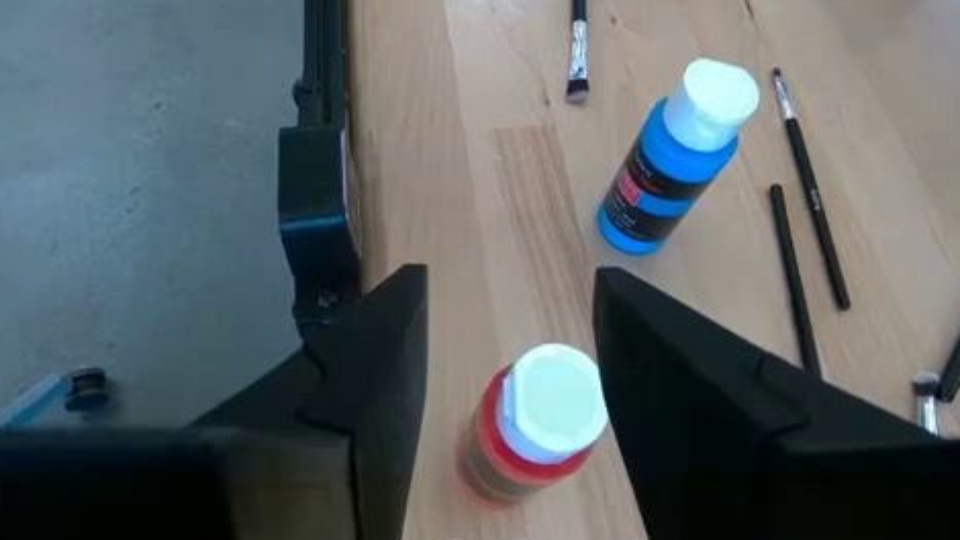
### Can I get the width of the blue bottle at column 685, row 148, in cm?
approx. 3.1 cm

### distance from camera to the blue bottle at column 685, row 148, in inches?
approx. 9.4 in

